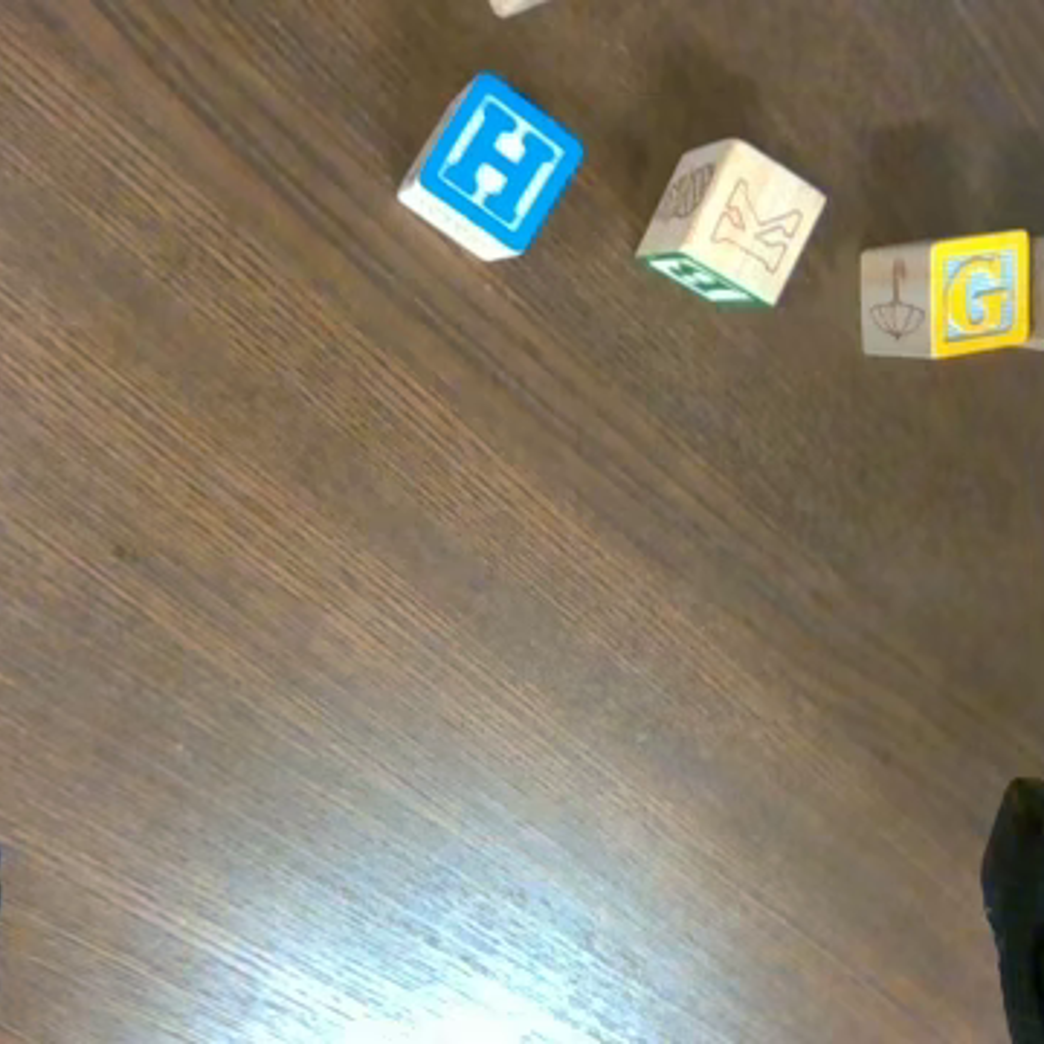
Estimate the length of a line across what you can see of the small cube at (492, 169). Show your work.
True span ≈ 3.1 cm
Edge pixels: (436, 132), (550, 208)
Span in pixels = √((550 − 436)² + (208 − 132)²) = 137 px
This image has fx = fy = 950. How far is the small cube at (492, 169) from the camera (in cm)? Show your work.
Depth = focal length × true span ÷ span in pixels = 950 × 3.1 ÷ 137 = 21.5 cm
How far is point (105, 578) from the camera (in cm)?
24.5
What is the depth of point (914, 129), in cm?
26.9
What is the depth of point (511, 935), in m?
0.30
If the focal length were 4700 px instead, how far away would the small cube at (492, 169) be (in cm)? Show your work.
Depth = focal length × true span ÷ span in pixels = 4700 × 3.1 ÷ 137 = 106.4 cm
